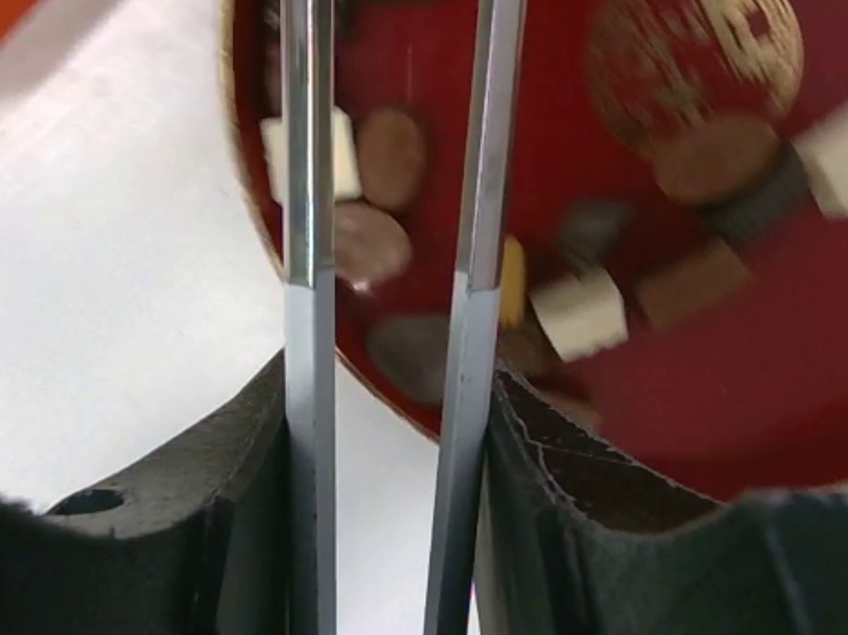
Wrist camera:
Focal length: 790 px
true length of the chocolate at (x=392, y=142):
33 millimetres.
the chocolate at (x=392, y=142) width estimate:
22 millimetres.
depth of the white block at (x=847, y=150):
247 millimetres.
